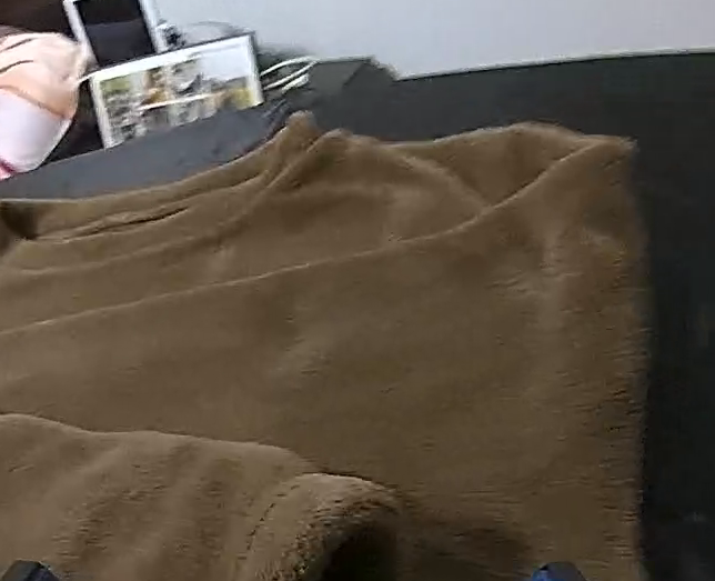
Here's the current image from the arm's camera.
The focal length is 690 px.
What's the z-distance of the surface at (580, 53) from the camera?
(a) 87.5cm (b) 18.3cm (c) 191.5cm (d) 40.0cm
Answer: a
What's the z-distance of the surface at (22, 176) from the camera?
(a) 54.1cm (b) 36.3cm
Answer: a
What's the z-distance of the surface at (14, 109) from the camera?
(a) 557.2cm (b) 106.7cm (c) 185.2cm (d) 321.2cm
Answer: b
